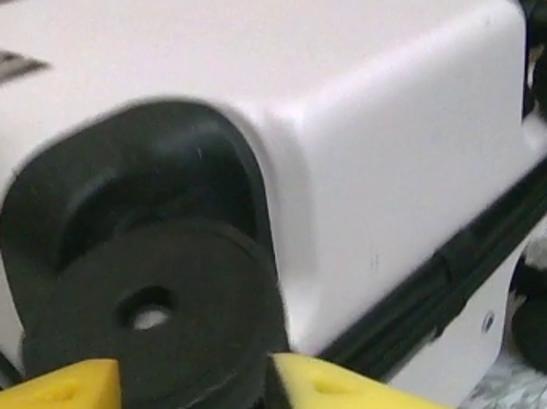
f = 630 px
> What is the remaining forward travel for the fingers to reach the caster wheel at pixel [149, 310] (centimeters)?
4.1
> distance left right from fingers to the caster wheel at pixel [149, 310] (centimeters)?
1.0 to the left
